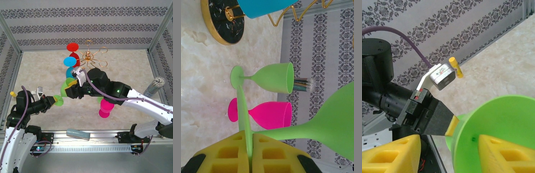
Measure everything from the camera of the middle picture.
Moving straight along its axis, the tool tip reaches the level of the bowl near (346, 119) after 1cm.
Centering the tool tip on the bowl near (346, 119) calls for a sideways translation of 7cm right.
